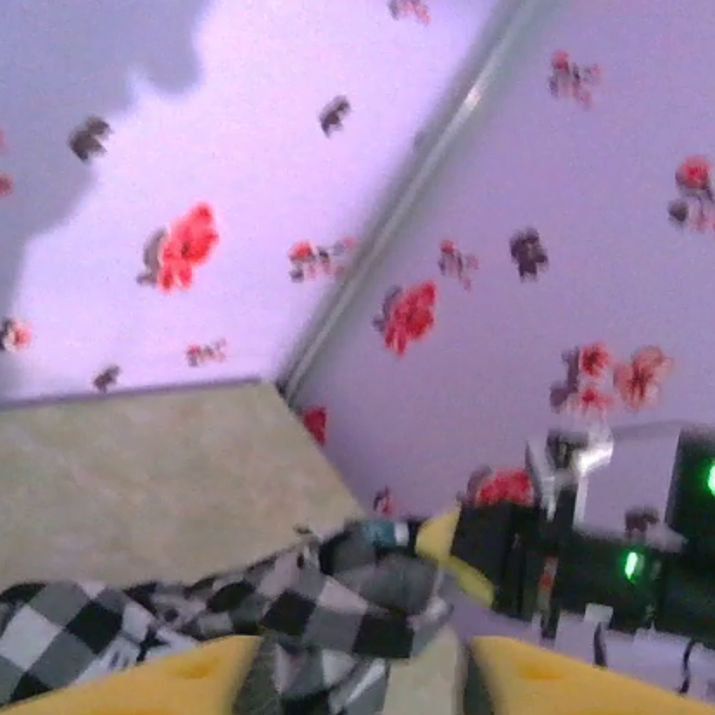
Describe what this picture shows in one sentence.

A tilted, slightly blurry view shows a checked cloth on a pale surface in front of walls with a floral pattern, with yellow gripper parts at the bottom edge and dark equipment with green lights on the right.

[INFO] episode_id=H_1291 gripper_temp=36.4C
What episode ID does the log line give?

The episode ID in the log line is H_1291.

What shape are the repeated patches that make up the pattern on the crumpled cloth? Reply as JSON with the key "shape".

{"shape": "square"}

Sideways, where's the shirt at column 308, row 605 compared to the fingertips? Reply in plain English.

40 mm to the left to line up with the shirt at column 308, row 605.

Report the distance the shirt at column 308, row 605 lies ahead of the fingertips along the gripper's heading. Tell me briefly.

The shirt at column 308, row 605: 268 mm.

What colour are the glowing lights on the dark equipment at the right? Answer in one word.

Green

